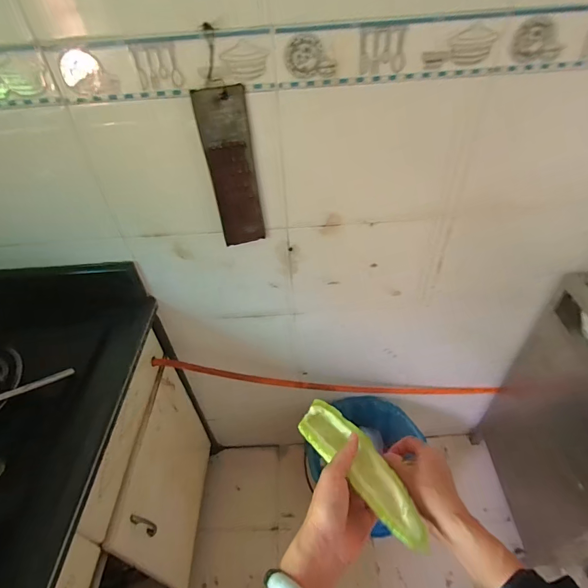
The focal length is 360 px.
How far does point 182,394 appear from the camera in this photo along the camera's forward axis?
103.3 centimetres

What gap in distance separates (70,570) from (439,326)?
100.2 centimetres

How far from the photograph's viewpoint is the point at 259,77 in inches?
21.91

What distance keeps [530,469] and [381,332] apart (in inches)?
21.59

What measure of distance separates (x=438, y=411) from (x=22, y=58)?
1503 mm

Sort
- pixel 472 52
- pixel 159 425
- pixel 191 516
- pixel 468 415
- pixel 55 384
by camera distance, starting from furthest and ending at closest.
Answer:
pixel 468 415 > pixel 191 516 > pixel 159 425 > pixel 55 384 > pixel 472 52

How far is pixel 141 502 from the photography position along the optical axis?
774 mm

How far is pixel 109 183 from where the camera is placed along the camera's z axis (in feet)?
2.297

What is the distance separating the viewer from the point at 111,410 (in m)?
0.653

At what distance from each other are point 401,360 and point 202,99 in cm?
85.8

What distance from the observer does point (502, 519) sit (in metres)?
1.237

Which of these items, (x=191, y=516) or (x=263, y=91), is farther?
(x=191, y=516)

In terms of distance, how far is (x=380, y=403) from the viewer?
3.812 ft

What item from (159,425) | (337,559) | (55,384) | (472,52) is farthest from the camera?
(159,425)

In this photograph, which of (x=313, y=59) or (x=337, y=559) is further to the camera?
(x=313, y=59)

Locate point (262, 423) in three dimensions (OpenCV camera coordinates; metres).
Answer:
(-0.122, 0.495, 1.391)

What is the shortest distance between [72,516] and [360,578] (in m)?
0.940

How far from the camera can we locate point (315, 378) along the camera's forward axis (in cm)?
109.4

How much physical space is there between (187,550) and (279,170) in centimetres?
105.9

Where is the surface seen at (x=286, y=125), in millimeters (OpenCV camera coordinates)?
(-13, -284, 613)

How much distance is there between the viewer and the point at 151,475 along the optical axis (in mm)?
827

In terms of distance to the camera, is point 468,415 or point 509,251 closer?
point 509,251

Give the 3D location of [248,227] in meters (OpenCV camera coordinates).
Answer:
(-0.091, -0.131, 0.721)
